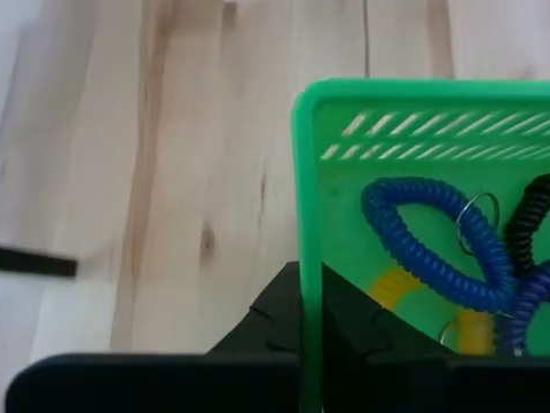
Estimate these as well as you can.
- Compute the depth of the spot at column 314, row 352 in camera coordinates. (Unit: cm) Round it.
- 8 centimeters
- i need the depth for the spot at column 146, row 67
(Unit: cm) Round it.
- 23 centimeters
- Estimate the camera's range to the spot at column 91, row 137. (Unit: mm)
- 220 millimeters
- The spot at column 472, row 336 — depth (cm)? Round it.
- 15 centimeters
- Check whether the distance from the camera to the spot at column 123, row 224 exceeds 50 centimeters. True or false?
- False
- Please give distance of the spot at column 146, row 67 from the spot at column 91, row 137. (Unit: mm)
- 55 millimeters
